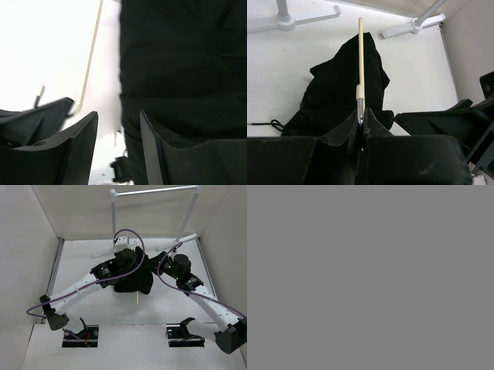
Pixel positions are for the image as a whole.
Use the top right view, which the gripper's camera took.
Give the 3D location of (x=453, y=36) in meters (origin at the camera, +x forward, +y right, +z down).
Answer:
(0.731, 0.399, -0.285)

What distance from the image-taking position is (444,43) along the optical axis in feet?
2.437

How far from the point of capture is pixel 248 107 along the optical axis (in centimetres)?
37.9

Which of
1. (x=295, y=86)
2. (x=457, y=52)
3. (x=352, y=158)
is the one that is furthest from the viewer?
(x=457, y=52)

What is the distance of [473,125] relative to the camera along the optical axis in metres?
0.173

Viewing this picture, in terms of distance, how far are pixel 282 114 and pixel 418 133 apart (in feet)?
1.219

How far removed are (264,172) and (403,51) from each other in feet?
2.082

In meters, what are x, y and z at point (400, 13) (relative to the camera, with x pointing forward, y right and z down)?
(0.663, 0.129, -0.357)

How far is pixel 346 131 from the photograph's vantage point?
87mm

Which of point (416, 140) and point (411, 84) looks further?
point (411, 84)

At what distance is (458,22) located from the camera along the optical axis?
0.705 meters

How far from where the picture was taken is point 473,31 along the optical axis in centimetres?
64.1

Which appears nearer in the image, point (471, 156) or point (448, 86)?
point (471, 156)

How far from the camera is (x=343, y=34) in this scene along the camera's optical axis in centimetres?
52.7

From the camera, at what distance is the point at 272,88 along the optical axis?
0.409 metres

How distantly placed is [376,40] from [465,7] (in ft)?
1.489

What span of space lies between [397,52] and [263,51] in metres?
0.452
